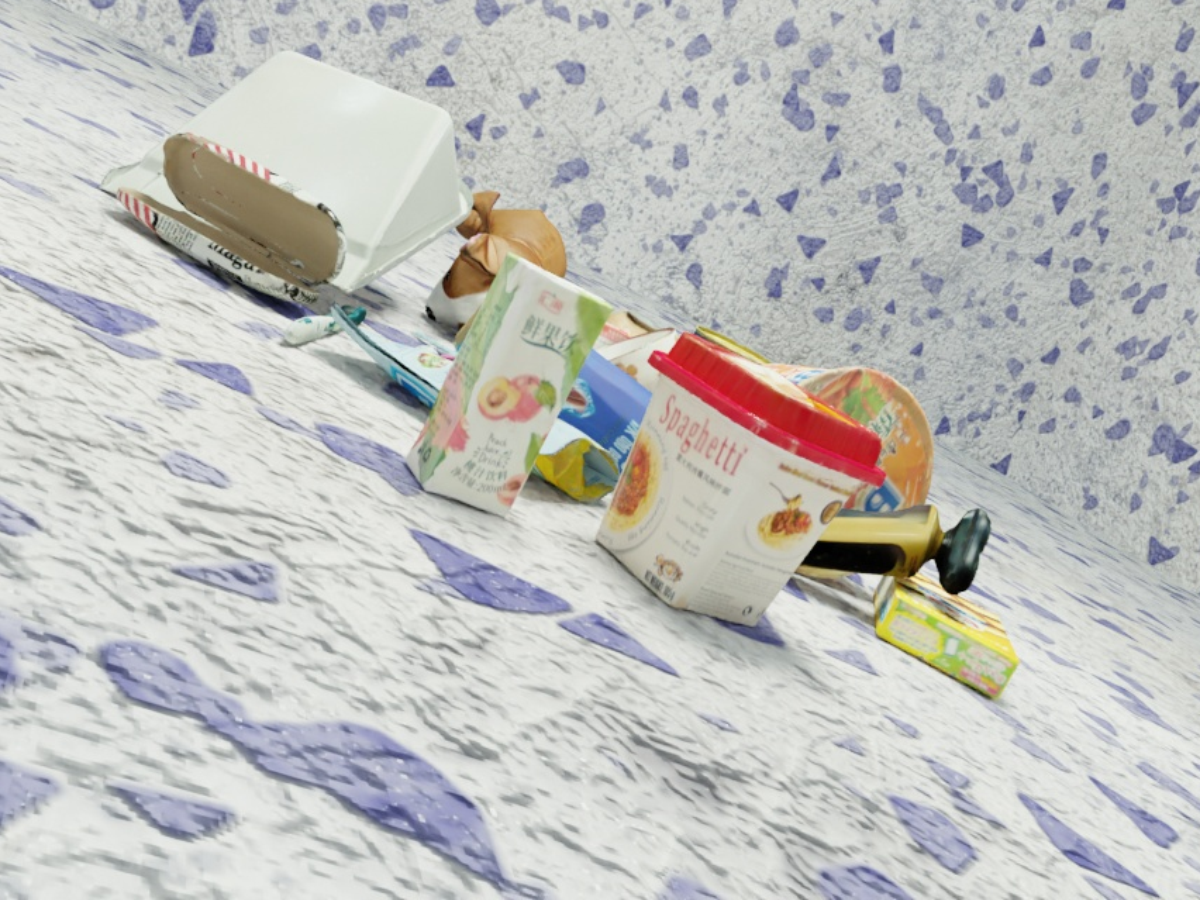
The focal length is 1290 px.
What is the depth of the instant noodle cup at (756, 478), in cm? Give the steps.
Edge pixels: (651, 353), (877, 484)
Physical span ≈ 14.0 cm
Span in the image = √((877 − 651)² + (484 − 353)²) = 261 px
Depth = focal length × physical span ÷ span in the image = 1290 × 14.0 ÷ 261 = 69.2 cm
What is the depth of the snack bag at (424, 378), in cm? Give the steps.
Edge pixels: (332, 309), (613, 487)
Physical span ≈ 20.6 cm
Span in the image = √((613 − 332)² + (487 − 309)²) = 333 px
Depth = focal length × physical span ÷ span in the image = 1290 × 20.6 ÷ 333 = 79.8 cm
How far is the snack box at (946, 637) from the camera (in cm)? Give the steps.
Edge pixels: (876, 592), (1015, 670)
Physical span ≈ 10.9 cm
Span in the image = √((1015 − 876)² + (670 − 592)²) = 159 px
Depth = focal length × physical span ÷ span in the image = 1290 × 10.9 ÷ 159 = 88.4 cm
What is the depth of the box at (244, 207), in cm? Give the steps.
Edge pixels: (121, 185), (312, 303)
Physical span ≈ 15.4 cm
Span in the image = √((312 − 121)² + (303 − 185)²) = 225 px
Depth = focal length × physical span ÷ span in the image = 1290 × 15.4 ÷ 225 = 88.3 cm
